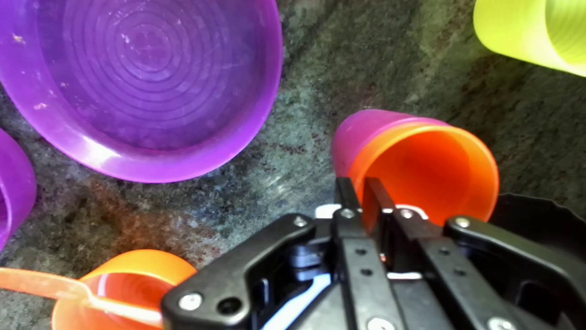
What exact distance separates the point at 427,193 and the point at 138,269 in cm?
20.8

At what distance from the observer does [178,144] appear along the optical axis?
257 millimetres

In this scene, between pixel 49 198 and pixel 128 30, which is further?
pixel 49 198

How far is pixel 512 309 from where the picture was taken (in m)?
0.078

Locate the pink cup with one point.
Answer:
(359, 133)

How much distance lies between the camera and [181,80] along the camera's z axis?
0.788ft

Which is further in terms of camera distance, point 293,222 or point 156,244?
point 156,244

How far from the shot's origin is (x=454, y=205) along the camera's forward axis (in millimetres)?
195

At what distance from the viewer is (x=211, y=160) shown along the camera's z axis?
247mm

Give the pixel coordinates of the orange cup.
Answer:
(428, 167)

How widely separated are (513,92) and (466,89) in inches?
1.46

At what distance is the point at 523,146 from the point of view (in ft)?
0.889

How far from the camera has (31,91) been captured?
0.758 ft

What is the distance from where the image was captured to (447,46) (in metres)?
0.242

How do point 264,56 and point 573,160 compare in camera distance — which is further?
point 573,160

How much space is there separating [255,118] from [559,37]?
0.209m

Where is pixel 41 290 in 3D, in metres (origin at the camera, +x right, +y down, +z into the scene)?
(-0.175, 0.086, 0.232)

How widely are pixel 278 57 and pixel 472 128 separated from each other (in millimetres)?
162

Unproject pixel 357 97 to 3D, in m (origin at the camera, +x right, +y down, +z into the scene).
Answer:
(0.047, -0.052, 0.253)
